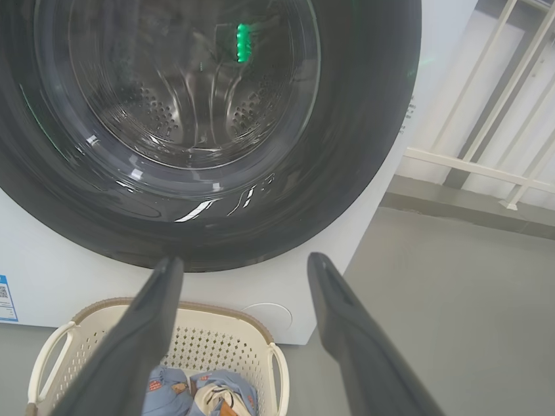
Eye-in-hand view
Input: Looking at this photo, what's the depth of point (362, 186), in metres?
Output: 0.394 metres.
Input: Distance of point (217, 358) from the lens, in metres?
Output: 0.525 metres.
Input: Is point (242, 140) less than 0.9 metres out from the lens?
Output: Yes.
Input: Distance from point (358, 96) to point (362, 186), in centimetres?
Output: 10.2 centimetres.
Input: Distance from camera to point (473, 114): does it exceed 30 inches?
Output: Yes.
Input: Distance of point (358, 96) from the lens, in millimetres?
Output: 356 millimetres.
